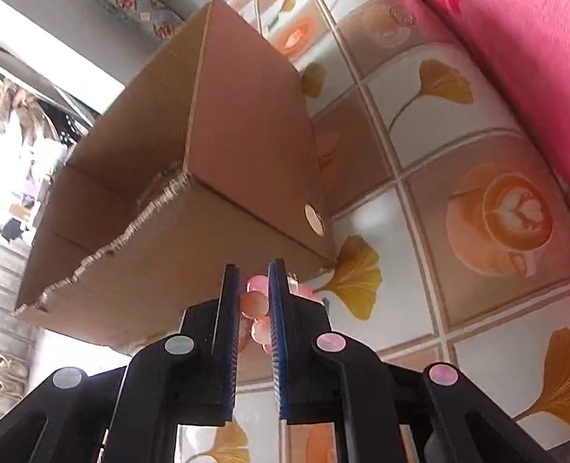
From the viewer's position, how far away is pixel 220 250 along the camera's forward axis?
17.9 cm

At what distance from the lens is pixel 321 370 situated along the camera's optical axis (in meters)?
0.078

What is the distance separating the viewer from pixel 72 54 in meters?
1.478

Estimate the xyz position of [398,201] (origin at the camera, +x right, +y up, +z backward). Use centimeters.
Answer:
(6.3, 1.6, -19.5)

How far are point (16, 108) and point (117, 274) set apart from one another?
2.229 metres

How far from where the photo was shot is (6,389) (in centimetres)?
174.5

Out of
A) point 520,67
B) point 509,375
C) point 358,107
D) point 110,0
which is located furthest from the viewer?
point 110,0

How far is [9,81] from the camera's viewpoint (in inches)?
62.83

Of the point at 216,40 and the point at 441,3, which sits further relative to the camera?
the point at 441,3

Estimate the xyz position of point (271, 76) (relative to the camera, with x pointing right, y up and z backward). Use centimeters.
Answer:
(-0.9, 11.7, -26.1)

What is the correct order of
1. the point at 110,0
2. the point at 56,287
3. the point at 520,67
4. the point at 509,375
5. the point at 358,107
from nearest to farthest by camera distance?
the point at 509,375 < the point at 520,67 < the point at 56,287 < the point at 358,107 < the point at 110,0

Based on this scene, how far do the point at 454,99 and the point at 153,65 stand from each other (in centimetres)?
26.4

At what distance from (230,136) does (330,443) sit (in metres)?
0.164

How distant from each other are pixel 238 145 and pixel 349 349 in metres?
0.125

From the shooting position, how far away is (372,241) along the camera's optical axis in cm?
19.8

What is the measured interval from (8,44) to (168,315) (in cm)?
202.3

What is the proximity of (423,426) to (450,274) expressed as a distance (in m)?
0.105

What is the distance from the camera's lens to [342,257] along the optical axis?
209 millimetres

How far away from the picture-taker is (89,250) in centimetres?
39.5

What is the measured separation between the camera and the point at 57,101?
5.562 ft

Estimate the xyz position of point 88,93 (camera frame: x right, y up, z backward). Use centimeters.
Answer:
(-108.7, 74.6, -170.8)

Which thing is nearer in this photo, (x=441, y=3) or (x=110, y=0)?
(x=441, y=3)

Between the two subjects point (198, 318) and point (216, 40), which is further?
point (216, 40)
